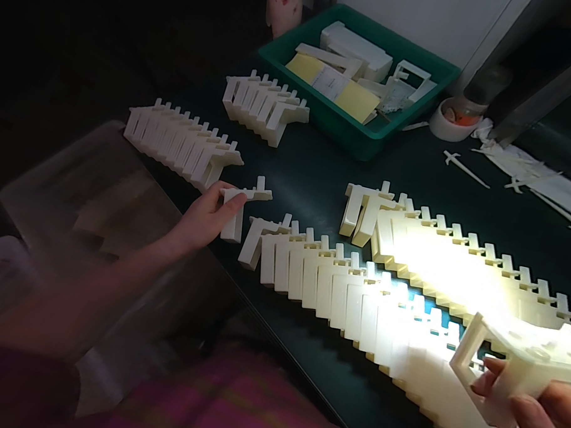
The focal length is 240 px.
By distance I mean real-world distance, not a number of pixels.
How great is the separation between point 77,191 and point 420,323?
1.073 m

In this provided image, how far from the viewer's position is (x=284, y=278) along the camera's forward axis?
356 mm

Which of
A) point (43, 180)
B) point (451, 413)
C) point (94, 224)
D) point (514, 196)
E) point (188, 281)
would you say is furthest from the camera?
point (94, 224)

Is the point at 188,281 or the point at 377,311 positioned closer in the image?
the point at 377,311

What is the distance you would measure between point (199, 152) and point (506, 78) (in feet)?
1.837

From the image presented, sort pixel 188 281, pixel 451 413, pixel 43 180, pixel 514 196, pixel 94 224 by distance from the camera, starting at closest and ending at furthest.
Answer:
pixel 451 413 → pixel 514 196 → pixel 188 281 → pixel 43 180 → pixel 94 224

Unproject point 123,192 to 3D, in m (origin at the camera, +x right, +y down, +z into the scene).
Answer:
(-0.598, -0.080, 0.884)

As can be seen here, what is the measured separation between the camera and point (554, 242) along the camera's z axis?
1.450 ft

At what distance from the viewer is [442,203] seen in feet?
1.695

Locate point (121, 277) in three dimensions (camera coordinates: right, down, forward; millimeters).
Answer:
(-200, 78, 294)

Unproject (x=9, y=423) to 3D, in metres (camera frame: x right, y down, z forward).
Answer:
(-0.189, 0.144, 0.165)

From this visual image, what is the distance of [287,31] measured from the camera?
580 millimetres

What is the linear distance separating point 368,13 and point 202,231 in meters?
0.686

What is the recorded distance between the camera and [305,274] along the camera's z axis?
358 mm

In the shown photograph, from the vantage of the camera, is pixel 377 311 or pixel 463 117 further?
pixel 463 117

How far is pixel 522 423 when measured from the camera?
0.176 metres

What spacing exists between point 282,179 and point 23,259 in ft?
2.618

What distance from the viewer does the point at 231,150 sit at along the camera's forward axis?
0.452 meters

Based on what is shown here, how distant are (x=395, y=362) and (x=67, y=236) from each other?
1067 millimetres

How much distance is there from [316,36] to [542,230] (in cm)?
65.1

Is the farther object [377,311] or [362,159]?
[362,159]

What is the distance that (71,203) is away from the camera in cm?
84.1

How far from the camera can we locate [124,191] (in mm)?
883
